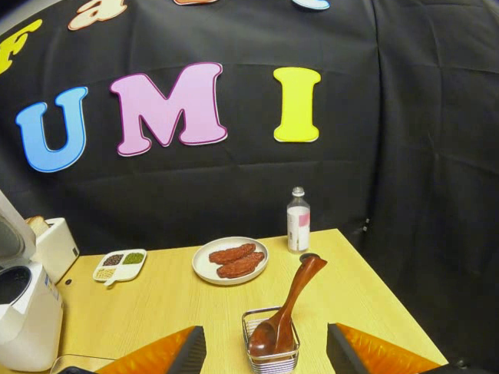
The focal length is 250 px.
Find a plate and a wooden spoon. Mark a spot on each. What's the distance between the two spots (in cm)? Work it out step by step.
Plate: at (205, 268), depth ≈ 62.7 cm
Wooden spoon: at (270, 341), depth ≈ 32.0 cm
Gap across the image ≈ 17.1 cm
Depth gap = 62.7 - 32.0 = 30.7 cm
Total distance = √(gap across the image² + depth gap²) = √(17.1² + 30.7²) = 35.1 cm
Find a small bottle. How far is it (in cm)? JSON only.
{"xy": [297, 210], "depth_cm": 62.8}
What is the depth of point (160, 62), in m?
0.578
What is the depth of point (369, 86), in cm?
76.9
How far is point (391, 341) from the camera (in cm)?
35.8
